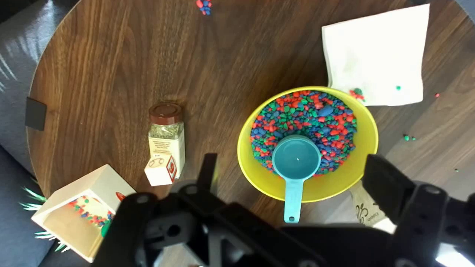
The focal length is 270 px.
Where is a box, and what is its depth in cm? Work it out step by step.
Pixel: (107, 181)
Opposite edges: (60, 241), (114, 169)
Size in pixels = sqrt((114 - 60)^2 + (241 - 169)^2) = 90 px
True size: about 15.7 cm
Depth = focal length * true size / size in pixels = 270 * 15.7 / 90 = 47.1 cm
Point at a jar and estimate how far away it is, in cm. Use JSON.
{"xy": [167, 142], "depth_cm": 37.6}
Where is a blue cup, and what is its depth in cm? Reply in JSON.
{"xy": [296, 158], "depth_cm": 36.0}
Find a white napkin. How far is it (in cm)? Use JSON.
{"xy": [377, 55], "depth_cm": 33.8}
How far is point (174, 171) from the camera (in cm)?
38.8
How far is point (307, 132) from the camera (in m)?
0.364
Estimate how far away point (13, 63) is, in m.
1.059
